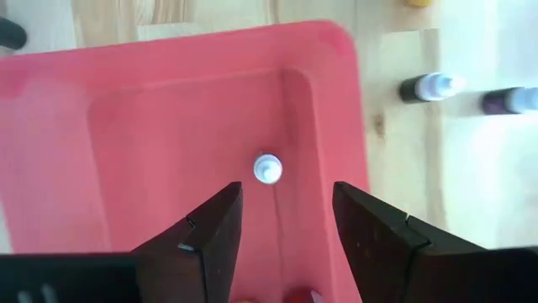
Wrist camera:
Describe the small bottle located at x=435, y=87's position with the gripper's fingertips as the reference point: three values x, y, z in centimetres, camera axes x right, y down, z forward.
=> (9.4, -5.8, 6.0)
